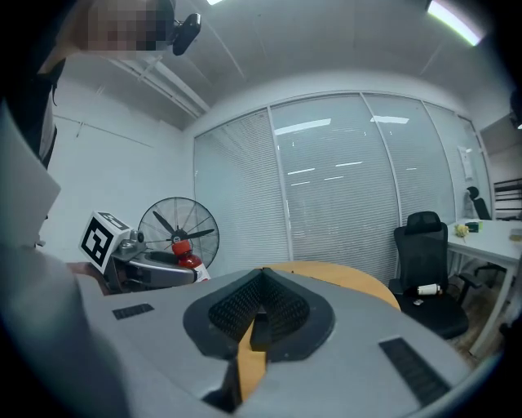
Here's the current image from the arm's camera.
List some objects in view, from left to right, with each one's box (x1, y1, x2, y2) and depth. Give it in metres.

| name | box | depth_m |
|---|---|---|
| black metal fan | [139, 197, 219, 268] | 0.958 |
| red bottle | [172, 240, 210, 282] | 0.172 |

